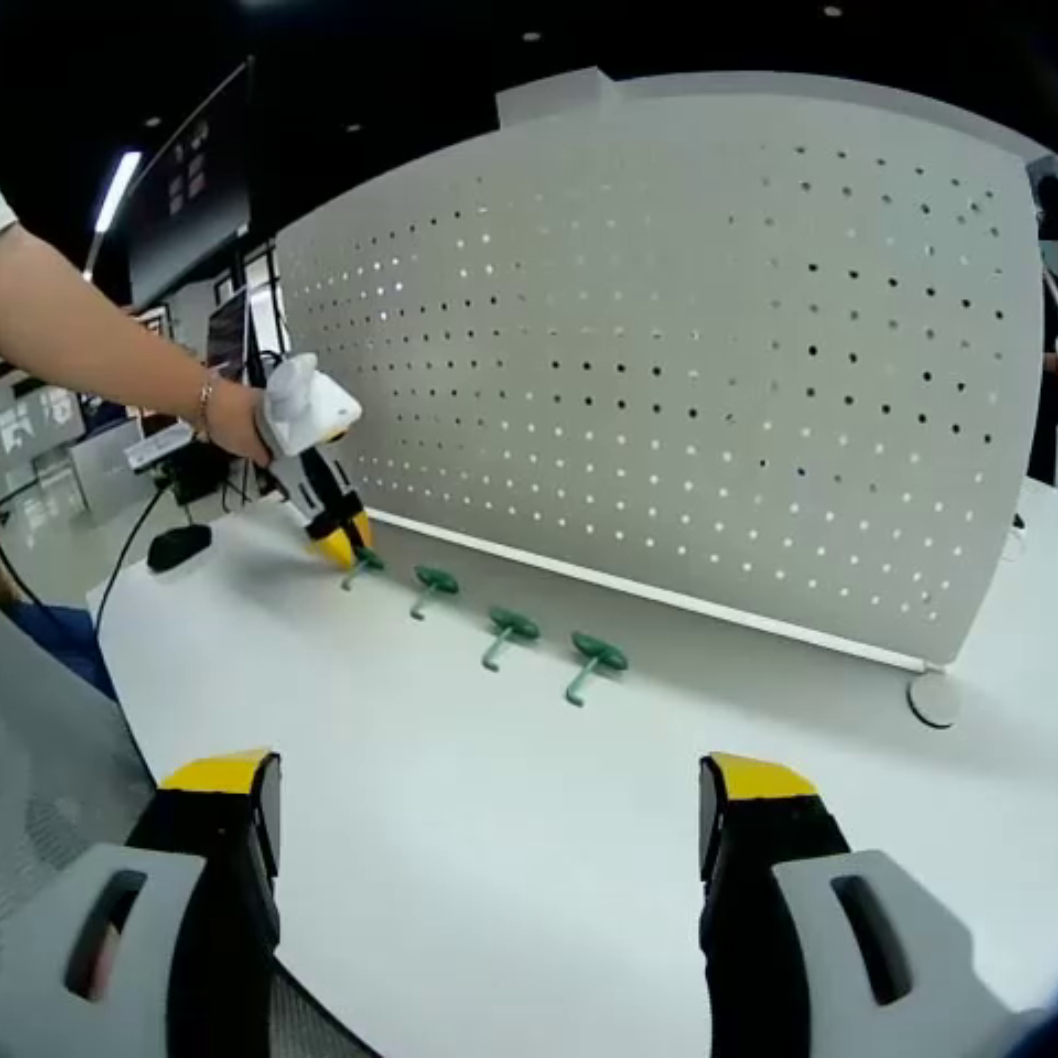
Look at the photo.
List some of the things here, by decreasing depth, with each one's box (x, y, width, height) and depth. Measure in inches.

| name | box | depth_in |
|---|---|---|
| black monitor | [205, 287, 51, 94] | 31.5 |
| black computer mouse | [148, 525, 64, 48] | 19.8 |
| green plastic hook | [410, 566, 48, 53] | 15.7 |
| green plastic hook | [481, 606, 59, 66] | 13.4 |
| green plastic hook | [564, 633, 64, 75] | 11.8 |

